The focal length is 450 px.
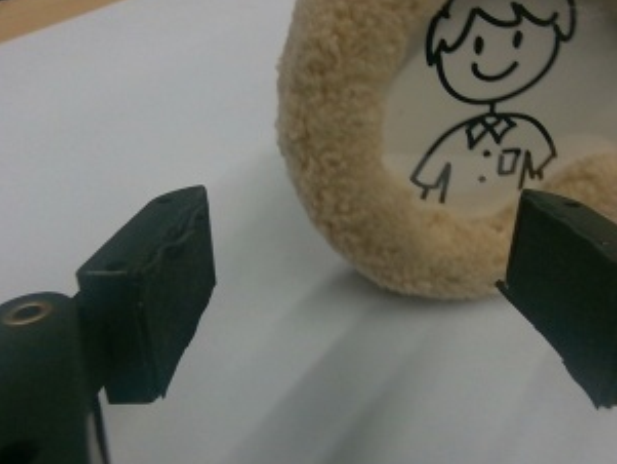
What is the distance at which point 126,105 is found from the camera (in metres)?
0.225

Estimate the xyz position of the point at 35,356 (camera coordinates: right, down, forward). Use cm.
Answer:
(-3.8, 1.7, 6.4)

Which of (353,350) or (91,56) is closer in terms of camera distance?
(353,350)

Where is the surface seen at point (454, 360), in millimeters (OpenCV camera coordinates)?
(47, 41, 141)

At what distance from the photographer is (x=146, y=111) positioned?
0.221 meters

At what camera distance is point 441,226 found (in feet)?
0.453

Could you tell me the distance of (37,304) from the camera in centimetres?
7.3

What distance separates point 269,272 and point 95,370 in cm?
9.4

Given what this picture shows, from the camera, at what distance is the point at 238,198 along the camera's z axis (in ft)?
0.606

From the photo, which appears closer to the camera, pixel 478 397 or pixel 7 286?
pixel 478 397

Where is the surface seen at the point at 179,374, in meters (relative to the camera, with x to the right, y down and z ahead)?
(-0.039, 0.044, 0.138)

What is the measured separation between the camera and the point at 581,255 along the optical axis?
79mm

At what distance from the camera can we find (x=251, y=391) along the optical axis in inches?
5.30

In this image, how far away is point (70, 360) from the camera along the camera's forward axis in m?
0.063

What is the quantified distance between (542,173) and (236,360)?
0.114 metres

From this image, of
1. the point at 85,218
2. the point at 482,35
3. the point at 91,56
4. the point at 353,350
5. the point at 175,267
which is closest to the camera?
the point at 175,267

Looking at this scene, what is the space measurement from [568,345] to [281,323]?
9.0 centimetres

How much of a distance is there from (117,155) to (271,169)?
6.9cm

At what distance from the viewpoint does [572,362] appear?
80 millimetres

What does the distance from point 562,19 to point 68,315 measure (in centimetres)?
13.9

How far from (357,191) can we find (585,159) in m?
0.080

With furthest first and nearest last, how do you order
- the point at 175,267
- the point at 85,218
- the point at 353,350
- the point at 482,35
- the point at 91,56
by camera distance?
the point at 91,56
the point at 85,218
the point at 353,350
the point at 482,35
the point at 175,267

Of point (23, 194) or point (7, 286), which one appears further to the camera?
point (23, 194)
